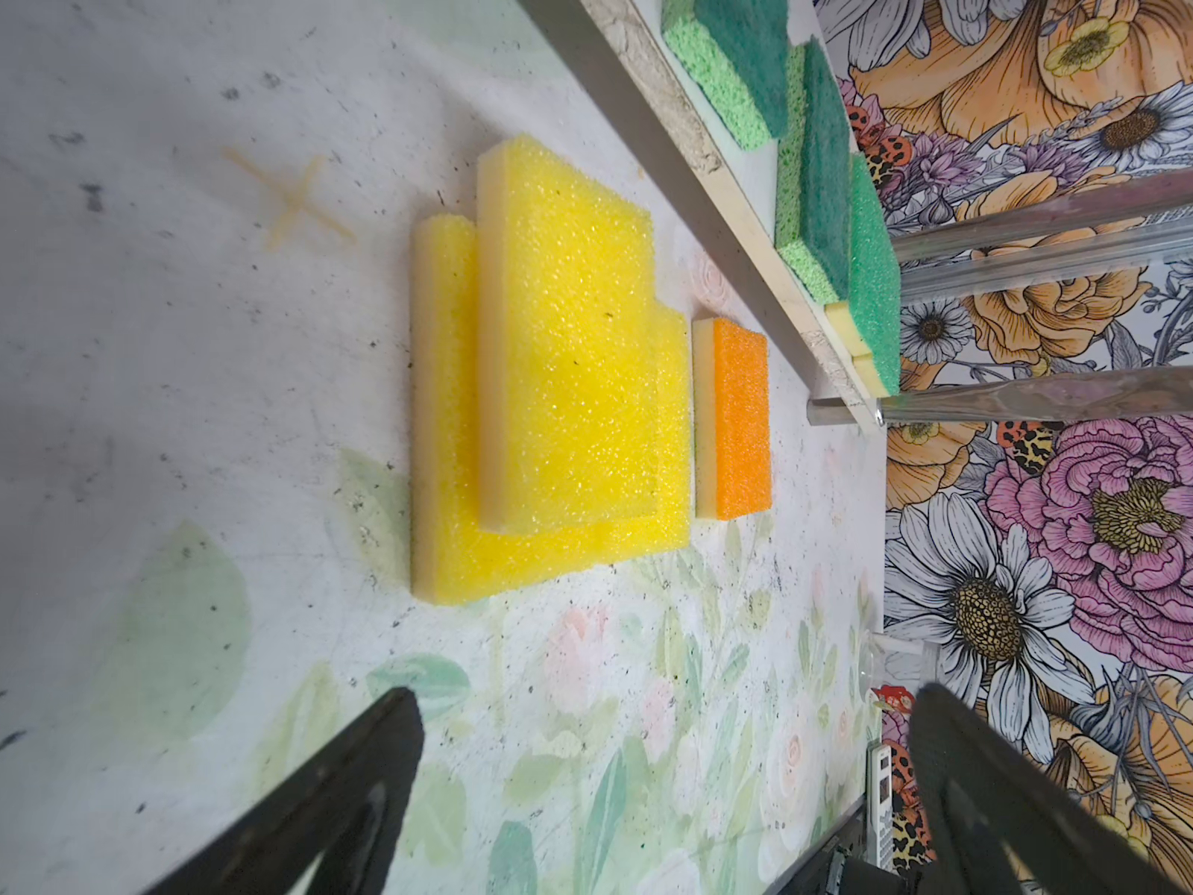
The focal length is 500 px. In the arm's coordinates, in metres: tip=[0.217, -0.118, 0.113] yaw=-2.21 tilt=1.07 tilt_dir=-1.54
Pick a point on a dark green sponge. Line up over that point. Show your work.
Dark green sponge: at (728, 45)
Going straight down, the gripper lands at: (377, 632)
Gap right in the picture: about 0.069 m
Gap up in the picture: about 0.190 m
Picture right, in the arm's axes = (cos(yaw), sin(yaw)) = (cos(-2.21), sin(-2.21)) = (-0.597, -0.803)
Picture up, in the arm's axes = (-sin(yaw), cos(yaw)) = (0.803, -0.597)
Move = gap right * picture right + gap up * picture up = 0.069 * (-0.597, -0.803) + 0.190 * (0.803, -0.597) = (0.111, -0.169) m
Goal = tip + move = (0.217, -0.118) + (0.111, -0.169) = (0.328, -0.287) m
Distance to move = sqrt(0.111^2 + (-0.169)^2) = 0.202 m
Lined up already (within 0.02 m)? 0.202 >= 0.02, so no
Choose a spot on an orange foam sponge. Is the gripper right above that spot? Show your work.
Orange foam sponge: at (728, 352)
Going straight down, the gripper lands at: (377, 632)
Gap right in the picture: about 0.191 m
Gap up in the picture: about 0.119 m
Picture right, in the arm's axes = (cos(yaw), sin(yaw)) = (cos(-2.21), sin(-2.21)) = (-0.597, -0.803)
Picture up, in the arm's axes = (-sin(yaw), cos(yaw)) = (0.803, -0.597)
Move = gap right * picture right + gap up * picture up = 0.191 * (-0.597, -0.803) + 0.119 * (0.803, -0.597) = (-0.018, -0.224) m
Goal = tip + move = (0.217, -0.118) + (-0.018, -0.224) = (0.199, -0.342) m
Distance to move = sqrt((-0.018)^2 + (-0.224)^2) = 0.225 m
Lined up (within 0.02 m)? 0.225 >= 0.02, so no
